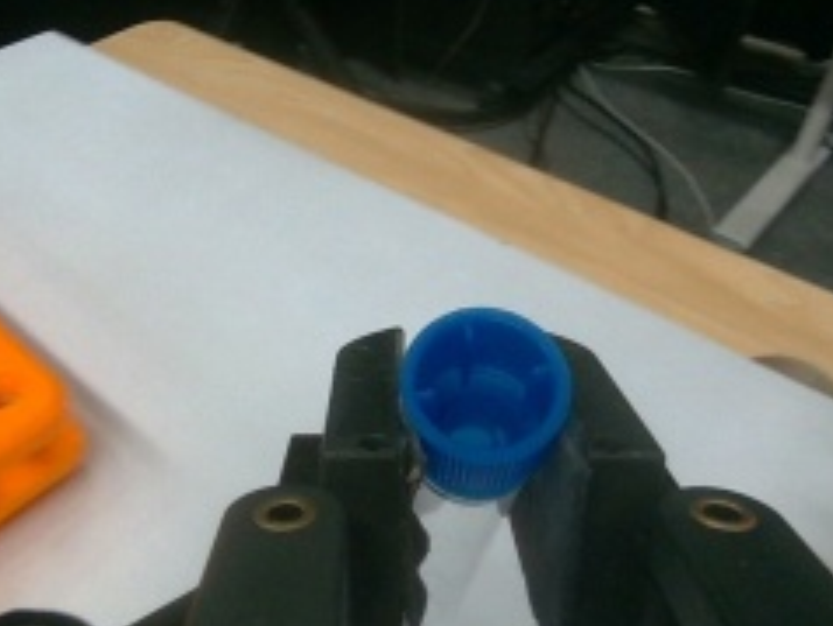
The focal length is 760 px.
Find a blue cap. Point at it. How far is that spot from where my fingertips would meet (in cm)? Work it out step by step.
Where the fingertips would meet: pixel (443, 399), depth ≈ 11.2 cm
Blue cap: pixel (484, 375), depth ≈ 9.1 cm
Ahead = object depth - fingertip depth = 9.1 - 11.2 = -2.1 cm
Right of the fingertips ≈ 0.3 cm
Down from the fingertips ≈ -0.4 cm
Total distance = sqrt(ahead^2 + right^2 + down^2) = sqrt((-2.1)^2 + 0.3^2 + (-0.4)^2) = 2.2 cm
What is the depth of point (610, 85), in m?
1.812
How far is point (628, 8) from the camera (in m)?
1.923
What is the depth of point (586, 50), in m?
1.833
